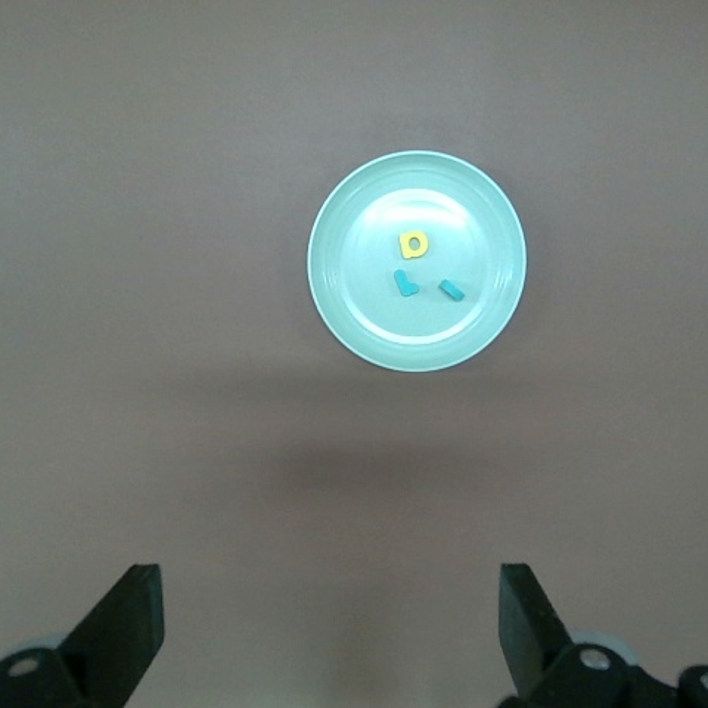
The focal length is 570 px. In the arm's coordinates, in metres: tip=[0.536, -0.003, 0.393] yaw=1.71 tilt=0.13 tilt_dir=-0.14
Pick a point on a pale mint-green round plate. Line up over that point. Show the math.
Pale mint-green round plate: pixel (401, 328)
Where the gripper would land: (372, 338)
Error right in the picture ≈ 0.027 m
Error up in the picture ≈ 0.008 m
Picture right, in the arm's axes = (cos(yaw), sin(yaw)) = (cos(1.71), sin(1.71)) = (-0.139, 0.990)
Picture up, in the arm's axes = (-sin(yaw), cos(yaw)) = (-0.990, -0.139)
Move = error right * picture right + error up * picture up = 0.027 * (-0.139, 0.990) + 0.008 * (-0.990, -0.139) = (-0.012, 0.026) m
New position = tip + move = (0.536, -0.003) + (-0.012, 0.026) = (0.524, 0.023) m
Distance to move = sqrt((-0.012)^2 + 0.026^2) = 0.029 m
Lined up to begin with (within 0.02 m)? 0.029 >= 0.02, so no
